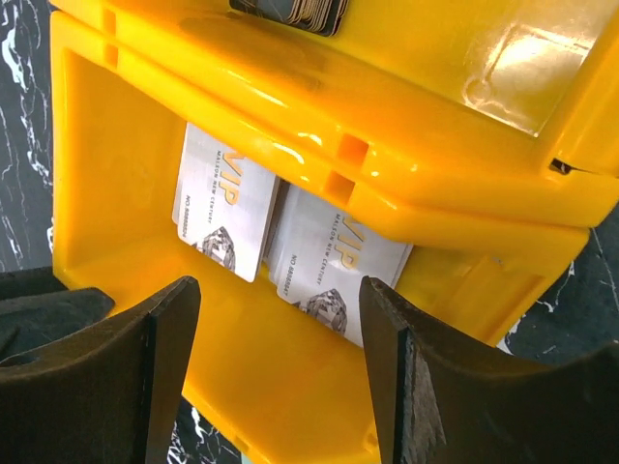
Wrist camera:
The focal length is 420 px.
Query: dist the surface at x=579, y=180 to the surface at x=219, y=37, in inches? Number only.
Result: 4.3
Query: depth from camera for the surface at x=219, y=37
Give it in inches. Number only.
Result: 5.2
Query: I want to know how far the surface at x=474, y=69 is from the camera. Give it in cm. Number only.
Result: 14.3
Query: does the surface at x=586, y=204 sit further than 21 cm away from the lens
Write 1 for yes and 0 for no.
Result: 0
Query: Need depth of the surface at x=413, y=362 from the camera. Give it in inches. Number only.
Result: 3.3
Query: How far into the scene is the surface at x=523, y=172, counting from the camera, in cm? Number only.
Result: 10.0
